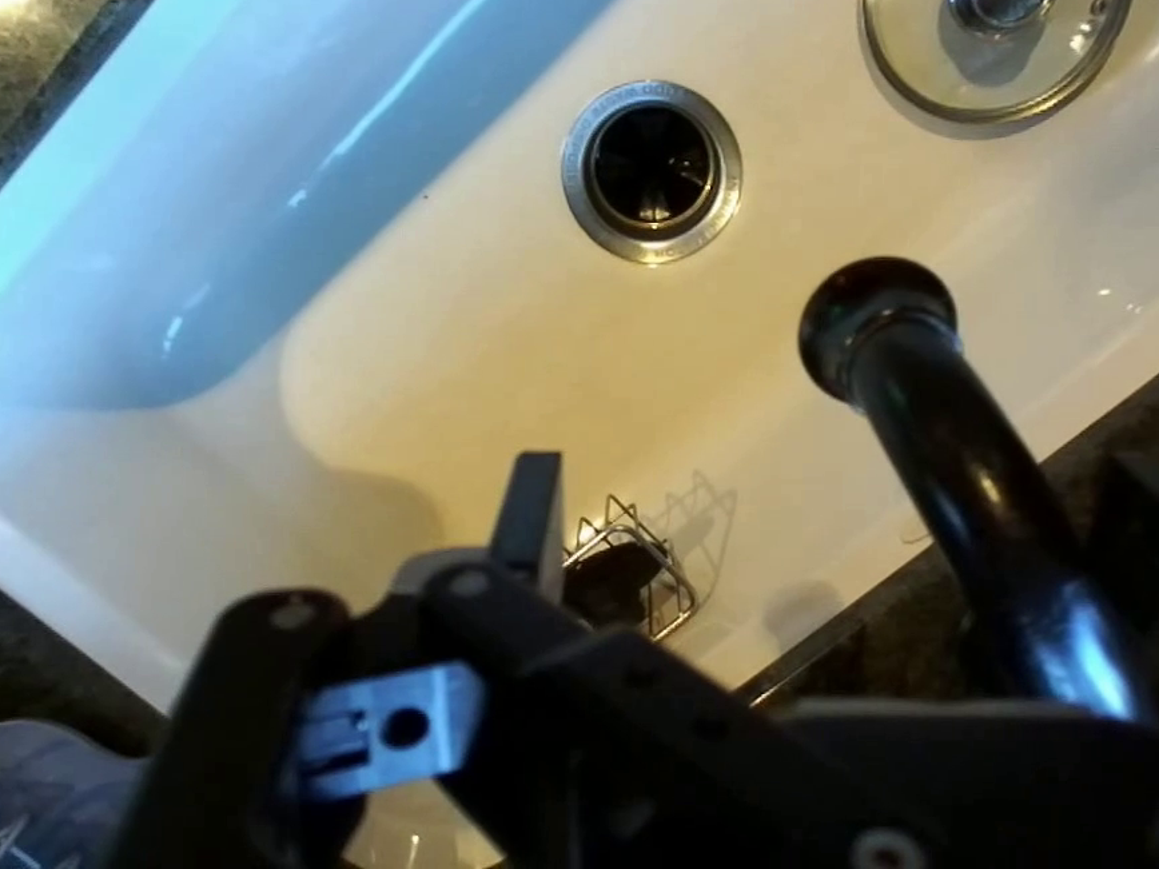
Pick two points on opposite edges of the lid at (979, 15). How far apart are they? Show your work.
Real size: about 15.1 cm
Opposite edges: (863, 15), (1124, 15)
Size in pixels = 1124 - 863 = 261 px
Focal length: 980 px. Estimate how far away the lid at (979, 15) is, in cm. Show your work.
Depth = focal length * real size / size in pixels = 980 * 15.1 / 261 = 56.7 cm
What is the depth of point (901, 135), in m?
0.61
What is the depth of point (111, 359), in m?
0.60
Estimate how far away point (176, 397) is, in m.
0.64
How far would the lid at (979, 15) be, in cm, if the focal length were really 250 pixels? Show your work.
Depth = focal length * real size / size in pixels = 250 * 15.1 / 261 = 14.5 cm
